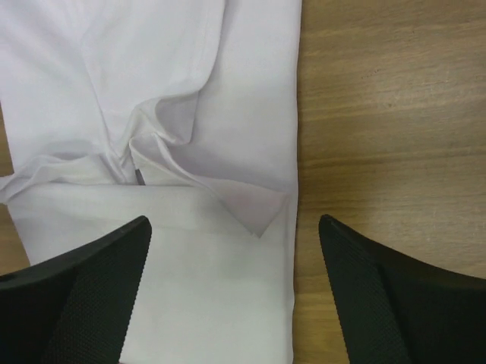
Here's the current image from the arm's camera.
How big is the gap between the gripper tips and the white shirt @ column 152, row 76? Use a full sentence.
Distance from the claw tips to the white shirt @ column 152, row 76 is estimated at 11.7 centimeters.
